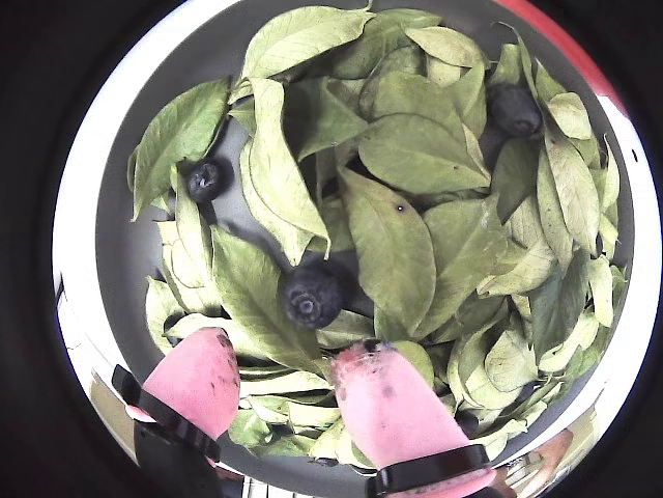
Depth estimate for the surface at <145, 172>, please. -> 12.0 cm
